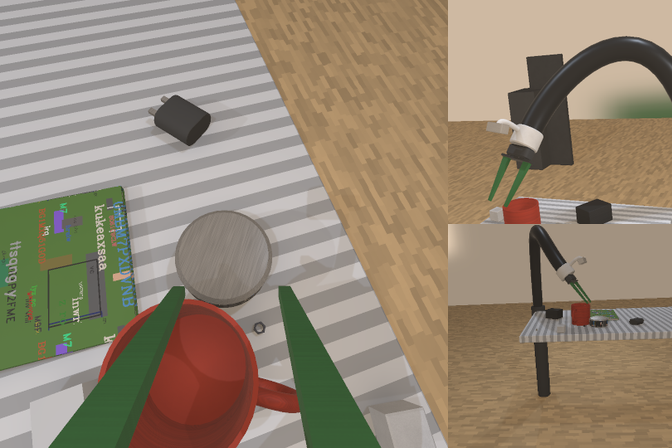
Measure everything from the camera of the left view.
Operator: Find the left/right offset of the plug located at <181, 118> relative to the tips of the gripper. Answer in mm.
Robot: Left 63 mm
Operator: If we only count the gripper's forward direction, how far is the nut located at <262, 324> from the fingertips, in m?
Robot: ~0.068 m
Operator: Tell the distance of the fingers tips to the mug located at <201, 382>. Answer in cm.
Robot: ~11.9 cm
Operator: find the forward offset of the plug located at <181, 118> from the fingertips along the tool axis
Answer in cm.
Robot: ~18.1 cm
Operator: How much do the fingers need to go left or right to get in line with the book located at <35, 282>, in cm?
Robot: Left 18.0 cm
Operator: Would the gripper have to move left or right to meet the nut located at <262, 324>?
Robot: Right
